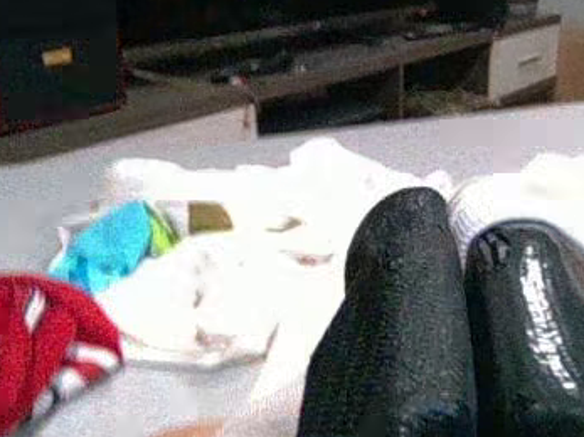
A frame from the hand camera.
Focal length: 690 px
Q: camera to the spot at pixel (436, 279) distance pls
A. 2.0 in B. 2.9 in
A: B. 2.9 in
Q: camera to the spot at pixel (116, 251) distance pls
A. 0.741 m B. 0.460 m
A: B. 0.460 m
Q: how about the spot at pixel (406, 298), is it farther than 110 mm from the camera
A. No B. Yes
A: A. No
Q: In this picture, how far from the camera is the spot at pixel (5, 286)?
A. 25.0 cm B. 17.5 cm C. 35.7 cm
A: C. 35.7 cm
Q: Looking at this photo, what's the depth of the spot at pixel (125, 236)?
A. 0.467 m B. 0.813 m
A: A. 0.467 m
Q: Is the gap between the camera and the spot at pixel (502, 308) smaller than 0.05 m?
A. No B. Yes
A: A. No
